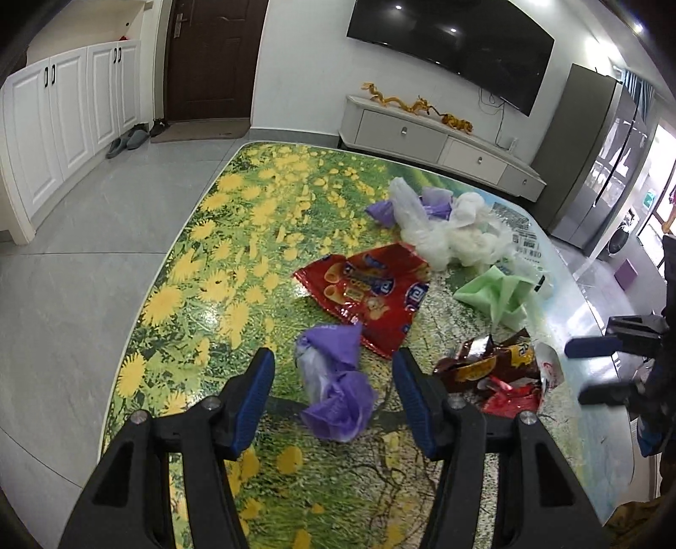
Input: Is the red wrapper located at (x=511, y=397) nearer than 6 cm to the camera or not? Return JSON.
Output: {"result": false}
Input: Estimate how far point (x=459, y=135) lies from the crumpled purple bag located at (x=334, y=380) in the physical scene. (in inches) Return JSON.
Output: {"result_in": 70.7}
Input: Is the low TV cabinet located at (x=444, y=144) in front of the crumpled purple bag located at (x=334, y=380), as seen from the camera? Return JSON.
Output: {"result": false}
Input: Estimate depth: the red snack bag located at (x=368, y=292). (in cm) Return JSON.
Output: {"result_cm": 16.4}
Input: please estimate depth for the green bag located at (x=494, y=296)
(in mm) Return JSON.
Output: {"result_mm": 179}
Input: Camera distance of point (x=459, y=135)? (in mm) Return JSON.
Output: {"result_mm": 1345}
